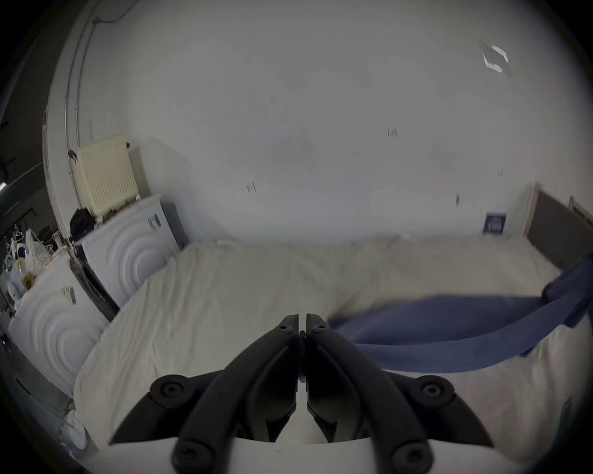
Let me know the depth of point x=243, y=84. 589 millimeters
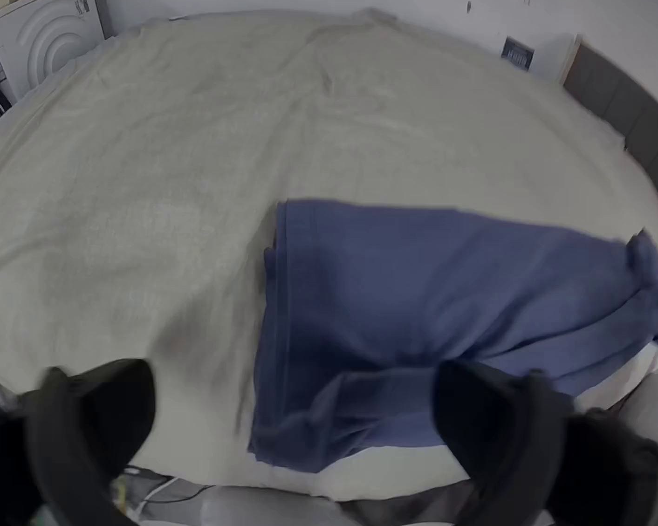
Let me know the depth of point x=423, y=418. 127 millimeters
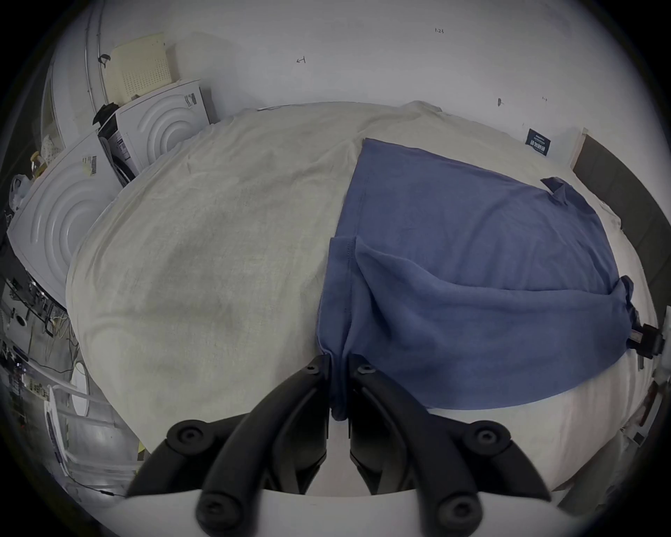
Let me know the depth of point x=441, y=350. 121 millimeters
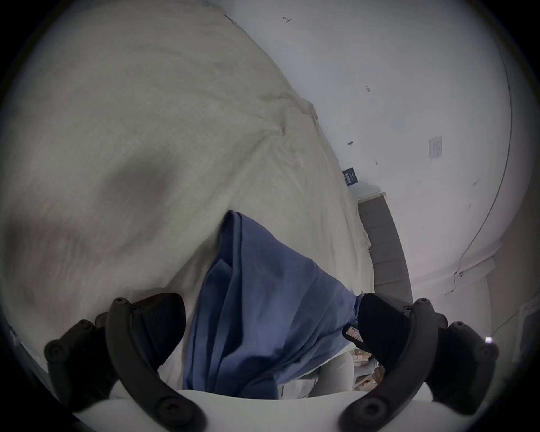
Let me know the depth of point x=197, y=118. 122 millimeters
